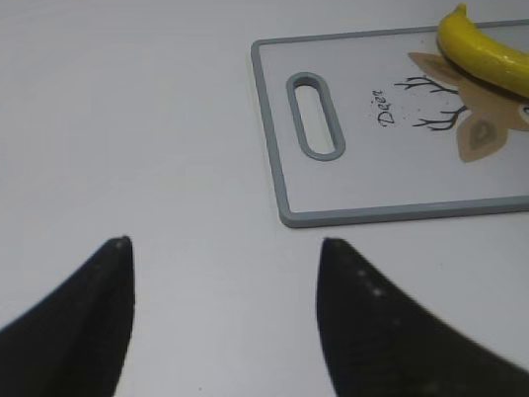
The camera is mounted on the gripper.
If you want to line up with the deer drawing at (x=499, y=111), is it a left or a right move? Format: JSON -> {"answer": "right"}
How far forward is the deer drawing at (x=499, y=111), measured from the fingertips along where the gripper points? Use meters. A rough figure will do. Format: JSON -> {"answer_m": 0.33}
